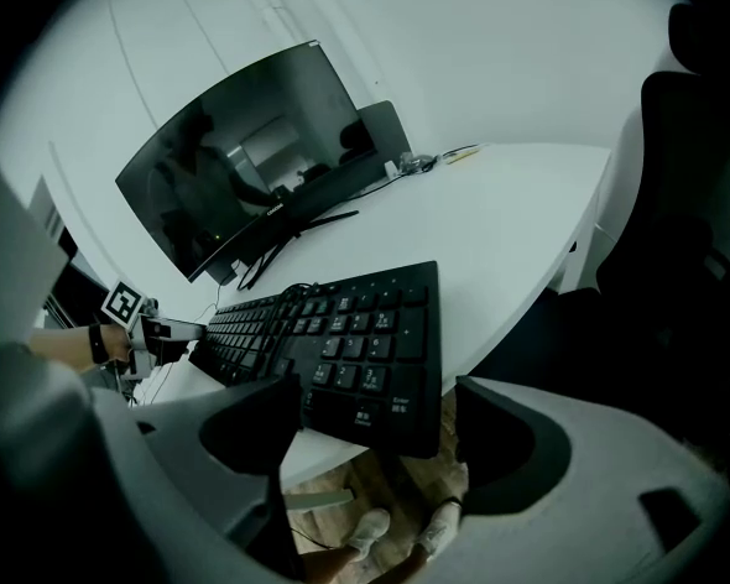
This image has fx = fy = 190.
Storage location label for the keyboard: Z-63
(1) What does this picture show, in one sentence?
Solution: It shows a wide-angle view from a gripper of a desk workspace with a computer screen, a keyboard and a nearby chair.
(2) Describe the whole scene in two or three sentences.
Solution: A white desk stands against a pale wall, with a dark computer monitor and a black keyboard on or above it. Gripper jaws frame the bottom of the view, and a hand with a dark wristband holds another device with a square black-and-white marker at the left. A dark chair is on the right, and a person's feet in light shoes are visible on the wood-look floor below.
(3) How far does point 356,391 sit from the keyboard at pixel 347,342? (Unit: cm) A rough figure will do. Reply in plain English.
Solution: Approximately 4 centimetres.
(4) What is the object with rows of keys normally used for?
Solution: Typing and entering numbers.
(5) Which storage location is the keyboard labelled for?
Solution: The keyboard is labelled for storage location Z-63.
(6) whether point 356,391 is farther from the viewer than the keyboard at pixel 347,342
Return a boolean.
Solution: false
